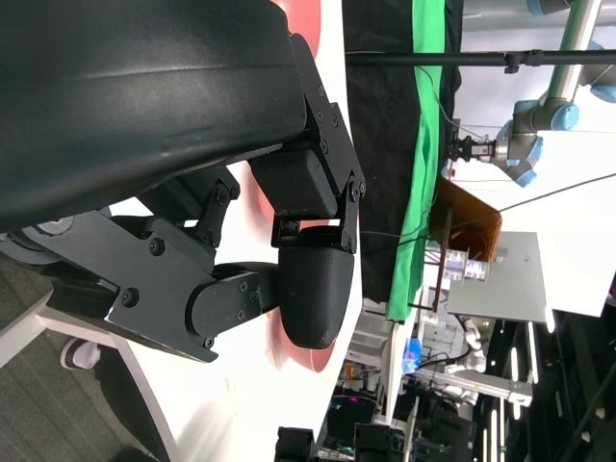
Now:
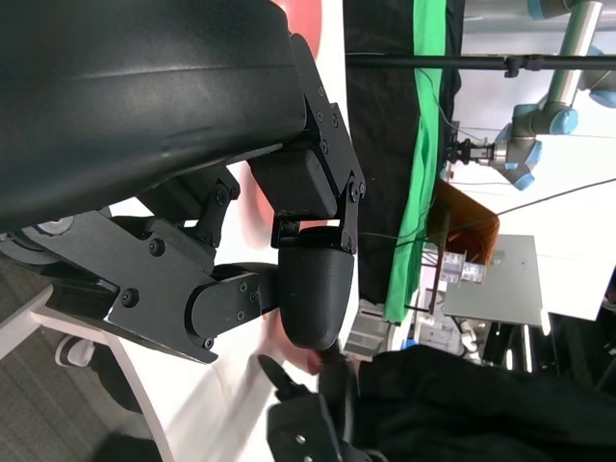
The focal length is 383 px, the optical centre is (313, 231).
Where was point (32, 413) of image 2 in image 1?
[38, 416]
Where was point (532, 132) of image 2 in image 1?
[533, 128]
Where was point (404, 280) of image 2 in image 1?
[407, 278]
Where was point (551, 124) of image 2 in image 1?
[552, 120]
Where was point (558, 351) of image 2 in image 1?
[563, 349]
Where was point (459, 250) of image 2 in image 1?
[462, 248]
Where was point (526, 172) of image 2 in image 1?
[528, 169]
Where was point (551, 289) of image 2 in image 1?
[556, 286]
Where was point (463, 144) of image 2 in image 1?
[464, 142]
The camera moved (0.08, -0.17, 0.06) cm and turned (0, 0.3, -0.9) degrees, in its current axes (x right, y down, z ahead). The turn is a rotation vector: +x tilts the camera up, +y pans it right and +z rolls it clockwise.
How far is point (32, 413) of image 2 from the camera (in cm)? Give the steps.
In image 1: (38, 416)
Lens distortion: small
Without the rotation = (38, 416) rotated by (0, -0.3, 0.9) degrees = (32, 412)
Parallax in y = 412 - 413 = -1 px, too small to triangulate
Estimated depth ≈ 80.5 cm
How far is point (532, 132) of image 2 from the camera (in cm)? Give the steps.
In image 1: (533, 128)
Lens distortion: small
Without the rotation = (533, 128) rotated by (0, -0.3, 0.9) degrees = (532, 132)
Parallax in x = 532 - 532 = 0 px, too small to triangulate
Estimated depth ≈ 117.1 cm
